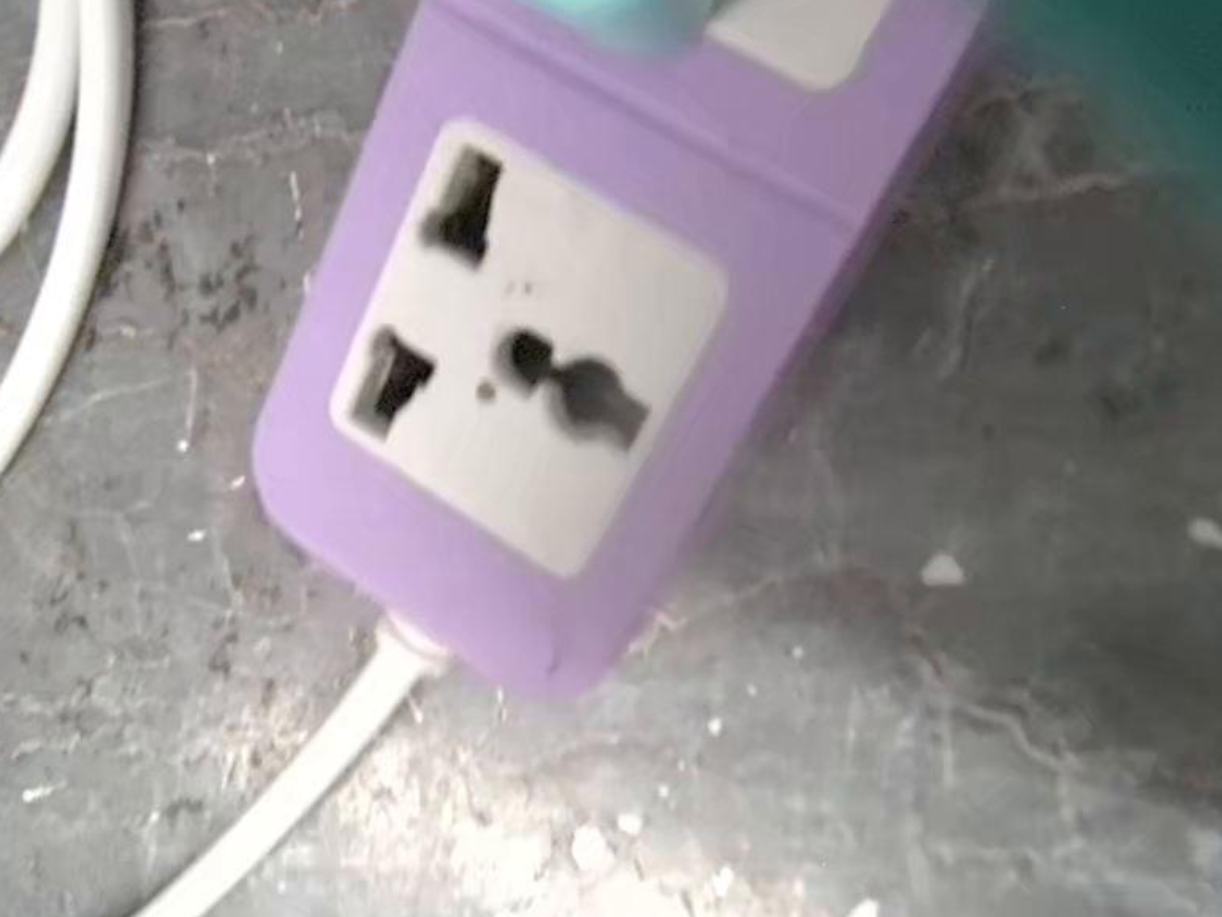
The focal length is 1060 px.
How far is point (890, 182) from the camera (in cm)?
9.5
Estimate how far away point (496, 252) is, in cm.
11.0
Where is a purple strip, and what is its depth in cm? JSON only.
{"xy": [808, 171], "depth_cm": 9.7}
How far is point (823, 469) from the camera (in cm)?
13.0
